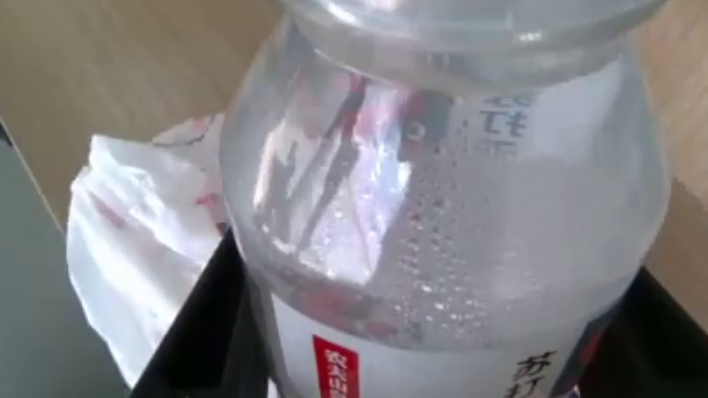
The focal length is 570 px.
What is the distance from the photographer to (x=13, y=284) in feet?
3.55

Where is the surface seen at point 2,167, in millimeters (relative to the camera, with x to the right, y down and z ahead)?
(-741, -66, 1210)

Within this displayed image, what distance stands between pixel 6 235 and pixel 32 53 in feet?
2.49

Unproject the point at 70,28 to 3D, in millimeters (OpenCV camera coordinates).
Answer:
(-264, -158, 544)

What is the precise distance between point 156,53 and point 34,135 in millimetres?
132

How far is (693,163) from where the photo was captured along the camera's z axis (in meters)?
0.47

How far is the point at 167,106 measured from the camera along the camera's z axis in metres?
0.51

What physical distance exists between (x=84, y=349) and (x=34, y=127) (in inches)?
26.99

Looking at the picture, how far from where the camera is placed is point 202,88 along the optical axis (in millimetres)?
525

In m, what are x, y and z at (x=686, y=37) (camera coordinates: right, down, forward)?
(0.250, -0.121, 0.434)

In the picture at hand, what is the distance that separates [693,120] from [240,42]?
15.86 inches

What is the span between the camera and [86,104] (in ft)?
1.65

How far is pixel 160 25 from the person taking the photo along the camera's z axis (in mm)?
560

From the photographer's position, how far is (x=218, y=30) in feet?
1.85

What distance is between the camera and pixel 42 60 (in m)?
0.52

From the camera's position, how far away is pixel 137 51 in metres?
0.54
